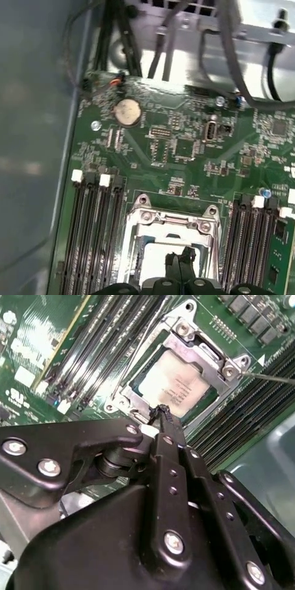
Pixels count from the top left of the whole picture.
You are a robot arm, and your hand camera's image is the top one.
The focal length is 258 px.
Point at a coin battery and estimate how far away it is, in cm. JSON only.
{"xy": [128, 112], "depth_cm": 20.2}
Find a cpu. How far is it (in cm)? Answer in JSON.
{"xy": [152, 262], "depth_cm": 19.7}
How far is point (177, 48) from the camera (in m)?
0.225
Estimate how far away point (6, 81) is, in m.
0.115
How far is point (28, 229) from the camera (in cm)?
16.0
